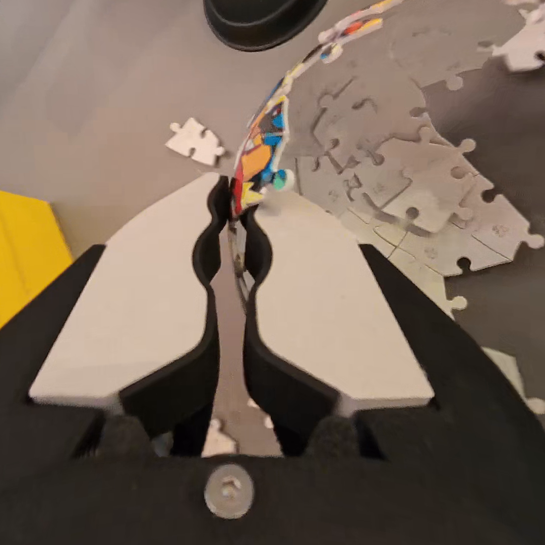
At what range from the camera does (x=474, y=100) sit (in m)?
0.185

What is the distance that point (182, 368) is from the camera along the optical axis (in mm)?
70

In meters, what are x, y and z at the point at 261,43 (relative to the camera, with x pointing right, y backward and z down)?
(-0.006, -0.223, -0.137)

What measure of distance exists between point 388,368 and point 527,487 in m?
0.021

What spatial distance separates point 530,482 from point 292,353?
0.035 meters

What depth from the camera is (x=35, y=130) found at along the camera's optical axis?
1.047 feet

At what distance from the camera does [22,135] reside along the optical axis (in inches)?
12.89

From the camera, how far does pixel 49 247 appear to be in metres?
0.285

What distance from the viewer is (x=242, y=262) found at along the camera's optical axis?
12.2cm

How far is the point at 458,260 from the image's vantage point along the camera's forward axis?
7.38 inches

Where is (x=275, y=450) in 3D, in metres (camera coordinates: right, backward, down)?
(0.000, -0.237, 0.092)

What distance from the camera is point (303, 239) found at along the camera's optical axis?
97 mm

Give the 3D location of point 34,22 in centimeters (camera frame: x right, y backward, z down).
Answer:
(-21.6, -31.8, -22.6)

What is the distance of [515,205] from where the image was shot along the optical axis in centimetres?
18.2
